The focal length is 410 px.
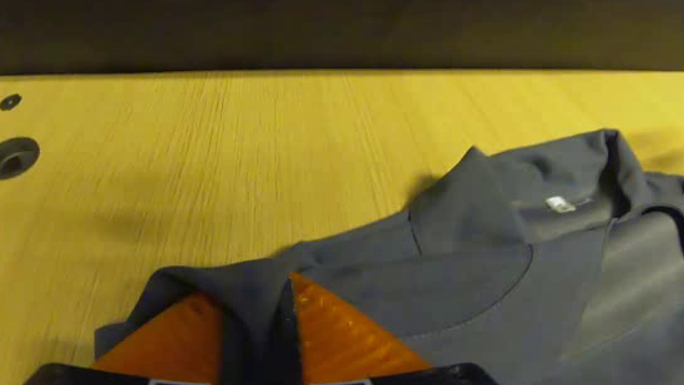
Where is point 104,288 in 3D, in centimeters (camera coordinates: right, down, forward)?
(-12.4, 6.8, 18.7)

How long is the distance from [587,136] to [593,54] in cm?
15.6

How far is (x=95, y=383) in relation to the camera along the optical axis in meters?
0.07

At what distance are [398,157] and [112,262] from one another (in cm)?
20.7

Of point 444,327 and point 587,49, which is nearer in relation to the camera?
point 444,327

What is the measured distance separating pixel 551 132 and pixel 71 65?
45.3cm

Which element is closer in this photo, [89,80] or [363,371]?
[363,371]

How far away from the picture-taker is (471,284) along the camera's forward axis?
0.676 ft

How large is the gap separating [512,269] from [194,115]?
0.26 m

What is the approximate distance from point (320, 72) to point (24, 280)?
0.31 metres

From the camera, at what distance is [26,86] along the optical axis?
0.28 m

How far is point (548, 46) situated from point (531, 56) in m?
0.02

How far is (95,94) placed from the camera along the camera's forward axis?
29.2cm

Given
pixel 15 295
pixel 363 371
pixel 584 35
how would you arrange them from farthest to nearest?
pixel 584 35, pixel 15 295, pixel 363 371

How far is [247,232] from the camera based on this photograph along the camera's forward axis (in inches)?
9.17

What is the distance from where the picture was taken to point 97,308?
177 millimetres

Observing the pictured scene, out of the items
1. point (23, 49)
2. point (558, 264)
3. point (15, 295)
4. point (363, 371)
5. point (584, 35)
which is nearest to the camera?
point (363, 371)

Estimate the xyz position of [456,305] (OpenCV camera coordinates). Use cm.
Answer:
(6.1, 6.9, 19.6)

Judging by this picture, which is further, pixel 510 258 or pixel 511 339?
pixel 510 258

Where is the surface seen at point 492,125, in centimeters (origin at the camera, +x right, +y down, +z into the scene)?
(13.3, -5.9, 32.6)

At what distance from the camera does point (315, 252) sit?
0.22 metres

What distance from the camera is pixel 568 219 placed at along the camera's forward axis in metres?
0.25

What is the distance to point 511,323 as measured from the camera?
189 mm
